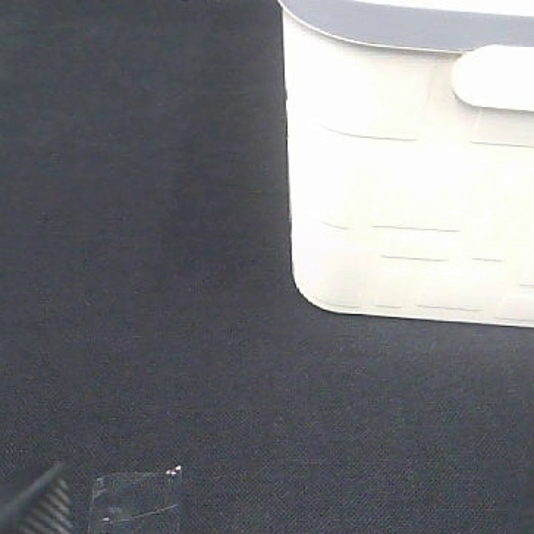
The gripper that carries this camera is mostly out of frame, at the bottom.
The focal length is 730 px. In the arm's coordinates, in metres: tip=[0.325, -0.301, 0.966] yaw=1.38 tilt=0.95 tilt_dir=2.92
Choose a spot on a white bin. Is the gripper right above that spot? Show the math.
White bin: pixel (502, 176)
Where the gripper would land: below the image
Error right in the image ≈ 0.108 m
Error up in the image ≈ 0.212 m
Image right, in the arm's axes = (cos(yaw), sin(yaw)) = (cos(1.38), sin(1.38)) = (0.190, 0.982)
Image up, in the arm's axes = (-sin(yaw), cos(yaw)) = (-0.982, 0.190)
Move = error right * image right + error up * image up = 0.108 * (0.190, 0.982) + 0.212 * (-0.982, 0.190) = (-0.188, 0.146) m
Goal = tip + move = (0.325, -0.301) + (-0.188, 0.146) = (0.137, -0.155) m
Distance to move = sqrt((-0.188)^2 + 0.146^2) = 0.238 m
Lined up (within 0.02 m)? 0.238 >= 0.02, so no
